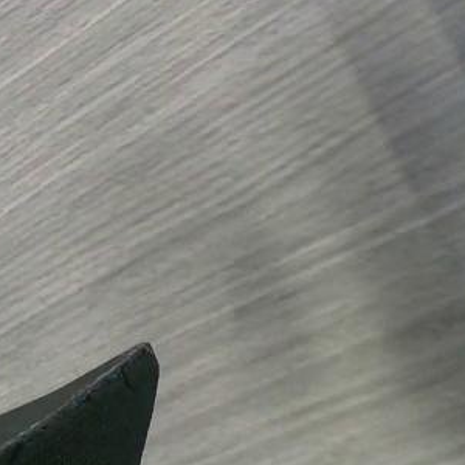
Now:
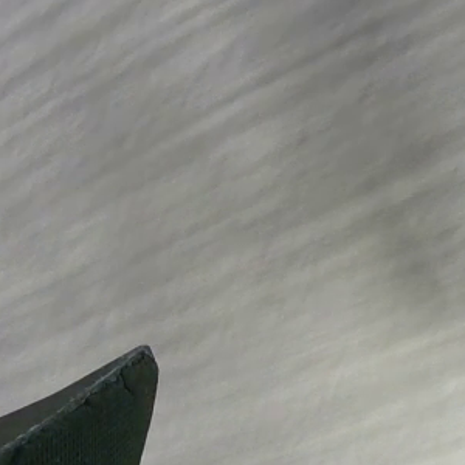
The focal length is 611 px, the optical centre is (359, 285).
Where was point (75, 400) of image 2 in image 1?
on the gripper
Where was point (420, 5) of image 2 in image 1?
out of view
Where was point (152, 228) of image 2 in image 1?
out of view
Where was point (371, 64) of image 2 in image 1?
out of view
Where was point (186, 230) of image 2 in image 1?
out of view
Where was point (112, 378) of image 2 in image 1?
on the gripper
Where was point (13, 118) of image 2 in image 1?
out of view
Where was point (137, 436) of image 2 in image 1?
on the gripper
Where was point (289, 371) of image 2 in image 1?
out of view
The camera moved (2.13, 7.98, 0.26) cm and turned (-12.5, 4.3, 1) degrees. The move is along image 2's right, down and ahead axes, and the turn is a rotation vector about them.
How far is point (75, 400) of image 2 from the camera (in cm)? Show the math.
In image 1: it moves with the camera, so can't triangulate
Estimated depth ≈ 10.7 cm
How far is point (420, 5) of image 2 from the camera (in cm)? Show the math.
In image 1: out of view, so can't triangulate
Estimated depth ≈ 17.2 cm
